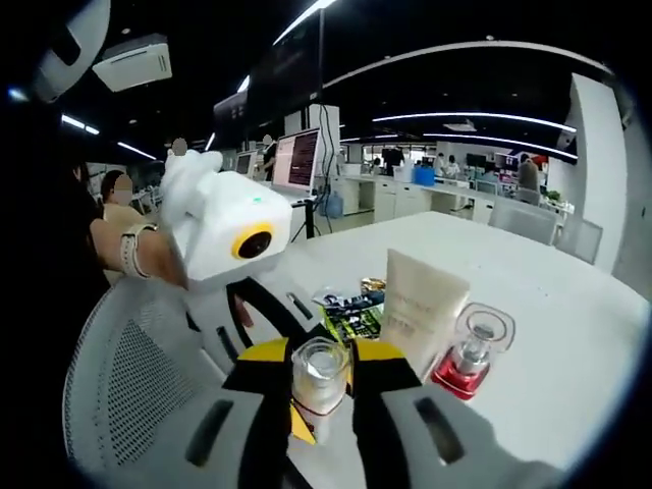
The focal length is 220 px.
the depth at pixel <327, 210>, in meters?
3.841 m
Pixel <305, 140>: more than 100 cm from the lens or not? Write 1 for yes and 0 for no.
0
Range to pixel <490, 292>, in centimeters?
35.8 cm
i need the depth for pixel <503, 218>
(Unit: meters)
0.894 m
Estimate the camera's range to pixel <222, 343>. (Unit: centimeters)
11.2 cm
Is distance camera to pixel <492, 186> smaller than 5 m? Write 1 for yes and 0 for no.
1
